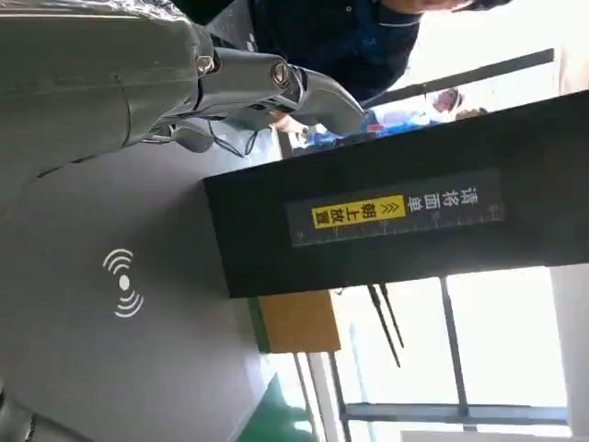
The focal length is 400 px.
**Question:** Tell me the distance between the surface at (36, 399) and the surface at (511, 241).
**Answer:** 0.386 m.

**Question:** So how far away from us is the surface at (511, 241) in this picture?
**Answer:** 0.370 m.

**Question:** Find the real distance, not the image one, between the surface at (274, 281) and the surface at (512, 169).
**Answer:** 0.256 m.

